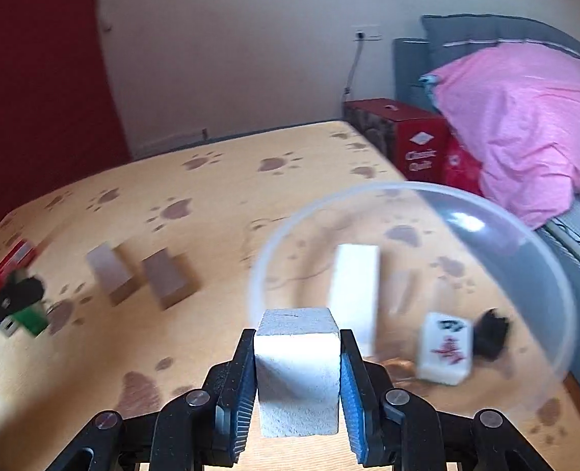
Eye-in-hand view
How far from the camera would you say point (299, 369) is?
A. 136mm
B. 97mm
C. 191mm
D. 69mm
B
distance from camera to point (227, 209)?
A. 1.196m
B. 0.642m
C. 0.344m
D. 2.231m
C
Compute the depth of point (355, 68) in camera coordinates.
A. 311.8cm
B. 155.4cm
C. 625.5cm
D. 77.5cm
B
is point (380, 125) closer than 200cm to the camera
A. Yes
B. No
A
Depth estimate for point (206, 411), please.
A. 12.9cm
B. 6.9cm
B
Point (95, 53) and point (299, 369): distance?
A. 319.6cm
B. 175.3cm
B
